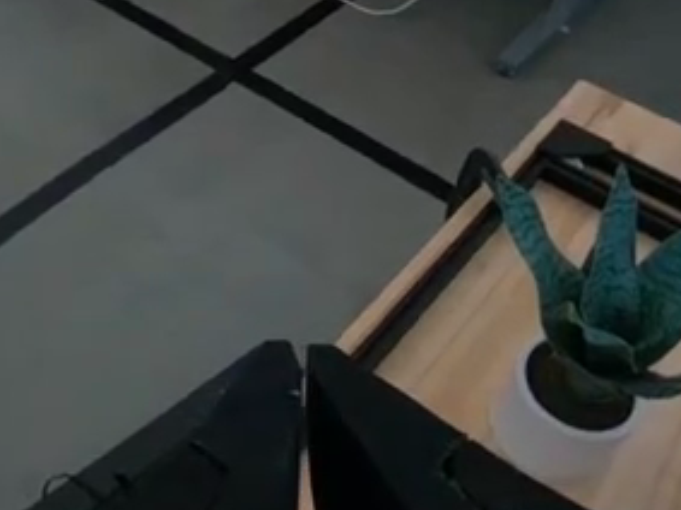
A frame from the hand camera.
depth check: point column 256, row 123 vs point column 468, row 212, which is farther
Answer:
point column 256, row 123
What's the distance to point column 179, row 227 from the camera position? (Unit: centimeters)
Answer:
approximately 185.7 cm
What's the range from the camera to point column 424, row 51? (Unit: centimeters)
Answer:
approximately 245.7 cm
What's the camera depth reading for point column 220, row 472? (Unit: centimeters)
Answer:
approximately 6.7 cm
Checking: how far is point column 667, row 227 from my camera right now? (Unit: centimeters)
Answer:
approximately 82.1 cm
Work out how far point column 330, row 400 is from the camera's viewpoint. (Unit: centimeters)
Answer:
approximately 8.7 cm
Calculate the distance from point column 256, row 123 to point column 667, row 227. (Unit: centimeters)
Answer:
approximately 146.9 cm
